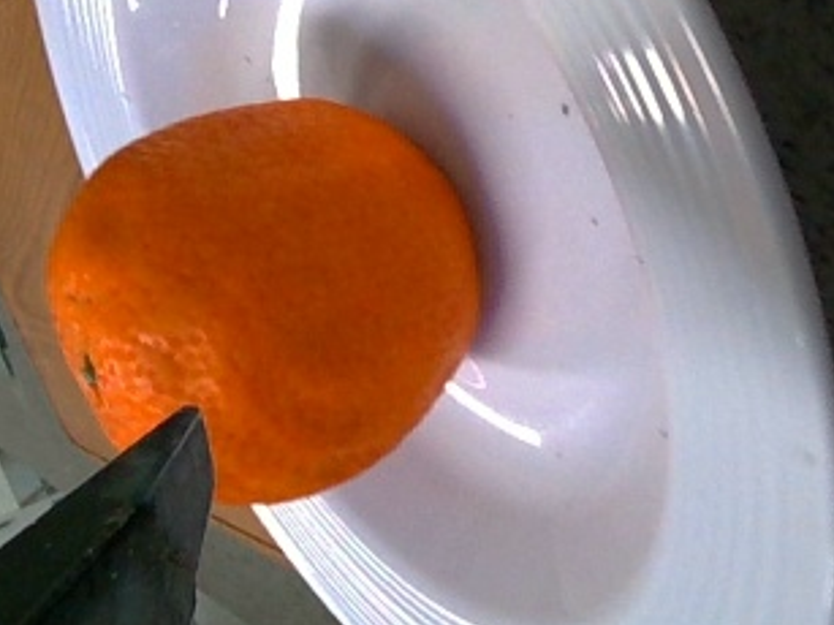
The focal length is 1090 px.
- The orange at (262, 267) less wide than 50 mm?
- no
